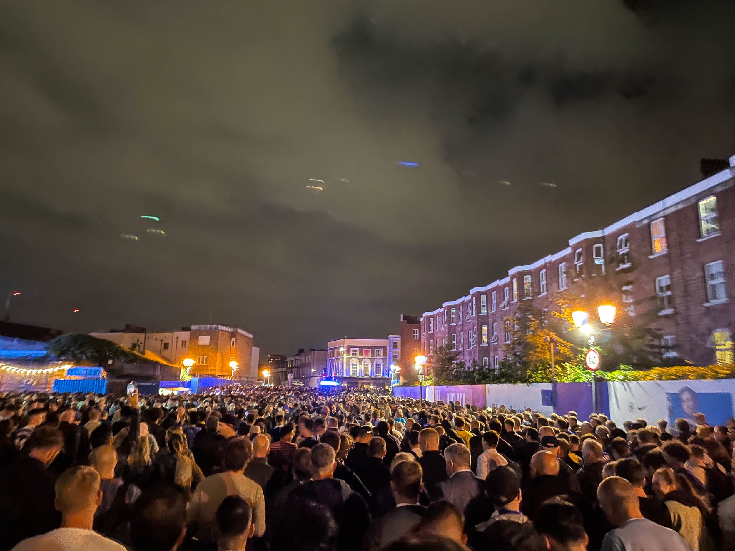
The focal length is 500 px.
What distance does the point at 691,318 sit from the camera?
24.9 m

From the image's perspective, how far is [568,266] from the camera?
36.9 metres

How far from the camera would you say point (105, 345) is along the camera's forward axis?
149 feet

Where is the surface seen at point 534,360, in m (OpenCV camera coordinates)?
(9.48, 4.82, 28.56)

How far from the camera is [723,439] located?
851 cm

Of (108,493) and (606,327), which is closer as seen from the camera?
(108,493)

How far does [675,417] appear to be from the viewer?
14.5 meters

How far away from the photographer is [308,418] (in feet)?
30.4

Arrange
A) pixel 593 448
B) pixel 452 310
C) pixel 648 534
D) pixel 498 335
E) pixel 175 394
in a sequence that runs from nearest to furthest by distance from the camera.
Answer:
1. pixel 648 534
2. pixel 593 448
3. pixel 175 394
4. pixel 498 335
5. pixel 452 310

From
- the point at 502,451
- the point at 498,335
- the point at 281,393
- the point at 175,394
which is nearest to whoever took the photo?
the point at 502,451

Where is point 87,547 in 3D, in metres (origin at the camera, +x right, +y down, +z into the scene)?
(-1.54, 1.50, 2.77)

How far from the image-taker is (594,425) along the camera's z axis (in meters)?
10.4

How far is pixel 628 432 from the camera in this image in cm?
1065

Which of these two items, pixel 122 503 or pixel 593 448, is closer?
pixel 122 503

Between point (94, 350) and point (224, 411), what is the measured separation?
3797 cm

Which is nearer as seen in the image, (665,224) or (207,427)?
(207,427)

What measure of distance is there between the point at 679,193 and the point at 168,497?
94.5 feet

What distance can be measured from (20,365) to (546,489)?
38193 millimetres

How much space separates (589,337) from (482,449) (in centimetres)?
1722

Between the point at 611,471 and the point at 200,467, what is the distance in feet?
18.3

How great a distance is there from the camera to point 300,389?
53156 millimetres

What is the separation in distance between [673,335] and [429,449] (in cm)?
2442

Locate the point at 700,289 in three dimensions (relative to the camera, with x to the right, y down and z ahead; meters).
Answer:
(16.27, 0.68, 24.55)
